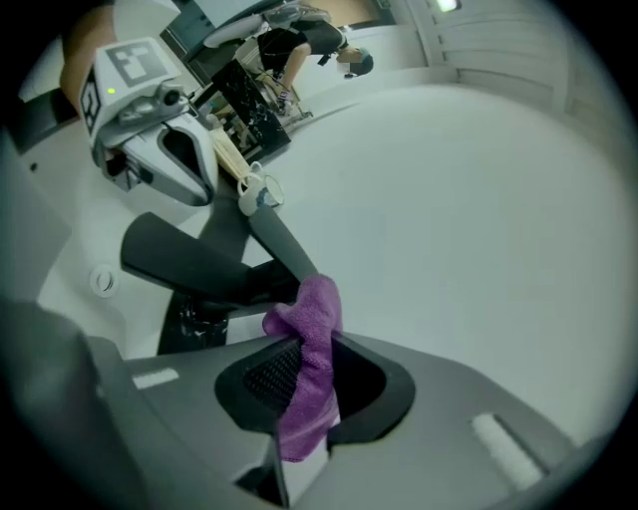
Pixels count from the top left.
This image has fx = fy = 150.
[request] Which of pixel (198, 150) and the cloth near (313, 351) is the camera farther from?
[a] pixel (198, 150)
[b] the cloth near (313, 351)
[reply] [a]
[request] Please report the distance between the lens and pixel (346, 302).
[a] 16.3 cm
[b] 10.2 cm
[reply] [a]
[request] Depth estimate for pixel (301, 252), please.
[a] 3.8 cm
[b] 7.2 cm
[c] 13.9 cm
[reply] [c]
